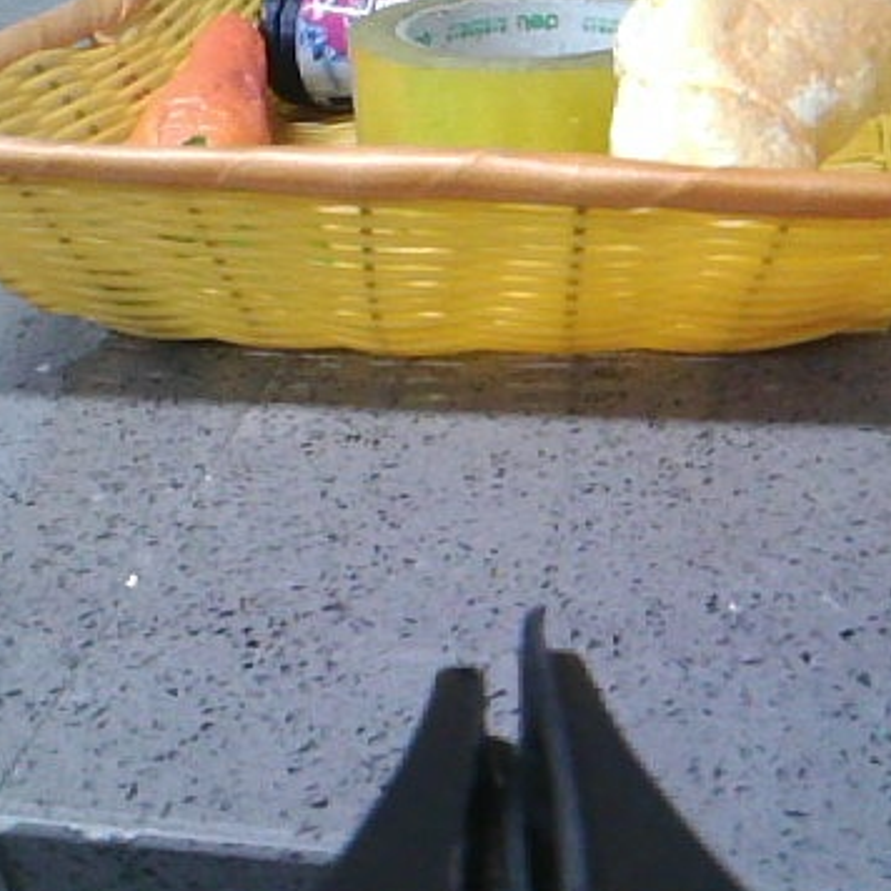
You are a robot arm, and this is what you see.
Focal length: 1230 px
- Is the separation between the yellow basket at (311,241) and the tool tip below 80 mm? Yes or no?
- No
- Is the separation between the tape and the tool tip below 350 mm? Yes or no?
- Yes
- Is the separation between the bread roll and the tool tip below 500 mm? Yes or no?
- Yes
